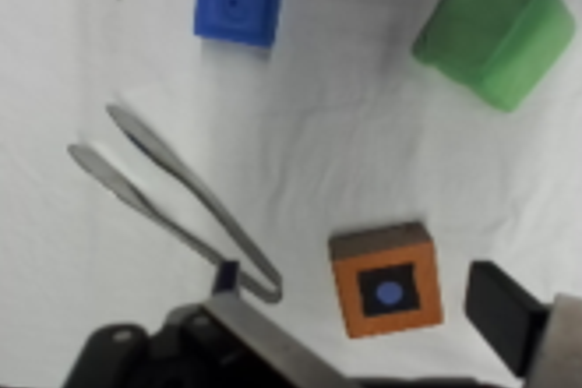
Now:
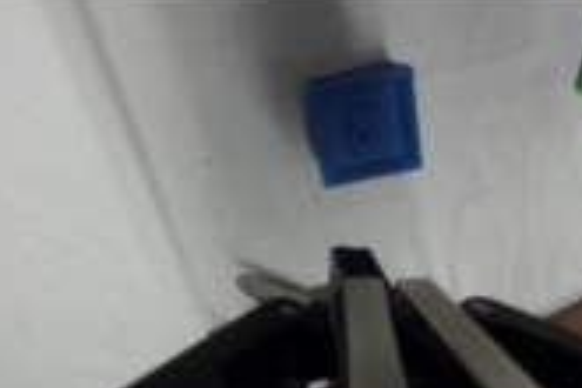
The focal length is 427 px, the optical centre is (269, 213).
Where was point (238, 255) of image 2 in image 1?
[117, 90]
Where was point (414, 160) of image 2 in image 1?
[267, 39]
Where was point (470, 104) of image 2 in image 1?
[334, 32]
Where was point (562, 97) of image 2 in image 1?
[400, 54]
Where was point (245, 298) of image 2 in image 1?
[112, 125]
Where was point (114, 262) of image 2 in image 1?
[8, 55]
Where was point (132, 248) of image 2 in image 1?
[28, 48]
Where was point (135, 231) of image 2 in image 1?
[36, 33]
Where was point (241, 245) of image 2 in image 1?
[123, 81]
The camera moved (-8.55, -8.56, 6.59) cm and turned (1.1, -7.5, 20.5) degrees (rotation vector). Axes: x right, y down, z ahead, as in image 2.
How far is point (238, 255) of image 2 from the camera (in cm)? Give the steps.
Same point in image 1: (117, 90)
Lens distortion: small
With the camera's turn undone = (117, 90) rotated by (-1.1, 7.5, -20.5) degrees = (147, 152)
Shift in y = 152 - 255 = -103 px
Pixels from centre = 152 - 213 = -61 px
Depth = (focal length * move down - pixels from centre * move ahead) / shift = (427 * (-8.56) - (-61) * 6.59) / (-103) = (-3655.12 - (-401.99)) / (-103) = -3253.13 / (-103) = 31.6 cm
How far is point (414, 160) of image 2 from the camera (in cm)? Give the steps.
Same point in image 1: (267, 39)
Lens distortion: small
With the camera's turn undone = (267, 39) rotated by (-1.1, 7.5, -20.5) degrees = (263, 50)
Shift in x = 263 - 414 = -151 px
Pixels from centre = 263 - 269 = -6 px
Depth = (focal length * move right - pixels from centre * move ahead) / shift = (427 * (-8.55) - (-6) * 6.59) / (-151) = (-3650.85 - (-39.54)) / (-151) = -3611.31 / (-151) = 23.9 cm
